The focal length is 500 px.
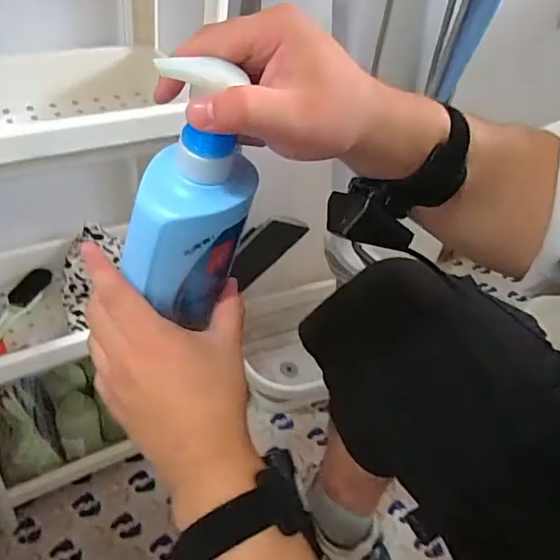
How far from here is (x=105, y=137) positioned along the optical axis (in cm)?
46.4

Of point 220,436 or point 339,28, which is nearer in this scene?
point 220,436

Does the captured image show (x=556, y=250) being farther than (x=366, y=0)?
No

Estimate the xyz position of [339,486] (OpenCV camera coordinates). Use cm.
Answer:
(7.5, 29.1, 77.8)

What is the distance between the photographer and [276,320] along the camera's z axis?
1.15 meters

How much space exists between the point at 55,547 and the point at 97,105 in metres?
0.70

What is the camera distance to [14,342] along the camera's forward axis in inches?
26.64

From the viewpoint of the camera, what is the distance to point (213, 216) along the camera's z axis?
292 millimetres

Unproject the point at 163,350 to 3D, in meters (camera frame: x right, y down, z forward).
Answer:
(-0.076, 0.042, 0.311)

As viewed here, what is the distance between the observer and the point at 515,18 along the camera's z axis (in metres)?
1.40

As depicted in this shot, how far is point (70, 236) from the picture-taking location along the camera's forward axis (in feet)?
2.51

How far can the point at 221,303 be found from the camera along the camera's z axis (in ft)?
1.21

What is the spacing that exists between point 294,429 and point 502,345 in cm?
51.4

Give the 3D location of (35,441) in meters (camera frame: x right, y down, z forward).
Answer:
(-0.402, 0.254, 0.786)

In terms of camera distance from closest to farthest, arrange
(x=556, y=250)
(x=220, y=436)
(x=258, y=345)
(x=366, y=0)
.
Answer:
(x=220, y=436) < (x=556, y=250) < (x=366, y=0) < (x=258, y=345)

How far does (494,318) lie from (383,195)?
1.201ft

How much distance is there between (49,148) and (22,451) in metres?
0.55

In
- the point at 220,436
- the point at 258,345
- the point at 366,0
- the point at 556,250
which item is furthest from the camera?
the point at 258,345

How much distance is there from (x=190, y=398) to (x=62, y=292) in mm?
516

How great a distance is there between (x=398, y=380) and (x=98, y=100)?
553mm

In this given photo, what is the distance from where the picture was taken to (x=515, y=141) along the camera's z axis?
1.225ft

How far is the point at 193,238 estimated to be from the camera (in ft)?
0.98
